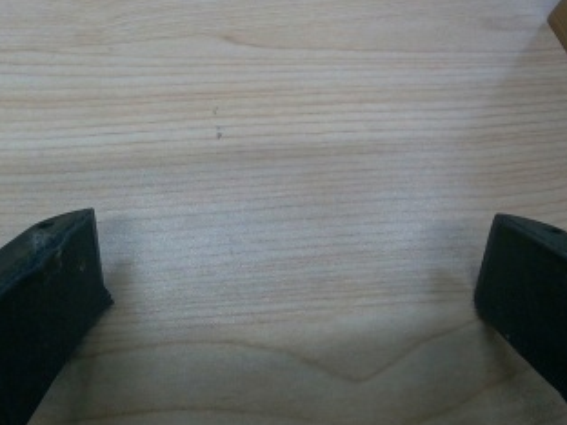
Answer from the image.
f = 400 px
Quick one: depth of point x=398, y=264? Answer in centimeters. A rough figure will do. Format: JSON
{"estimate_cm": 11}
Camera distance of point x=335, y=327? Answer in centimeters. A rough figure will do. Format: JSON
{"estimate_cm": 10}
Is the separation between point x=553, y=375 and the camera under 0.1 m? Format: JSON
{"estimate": true}
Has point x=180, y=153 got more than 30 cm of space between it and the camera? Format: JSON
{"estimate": false}
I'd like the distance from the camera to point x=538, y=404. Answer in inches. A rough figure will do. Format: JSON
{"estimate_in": 3}
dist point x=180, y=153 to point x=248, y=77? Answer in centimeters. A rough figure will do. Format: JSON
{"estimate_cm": 4}
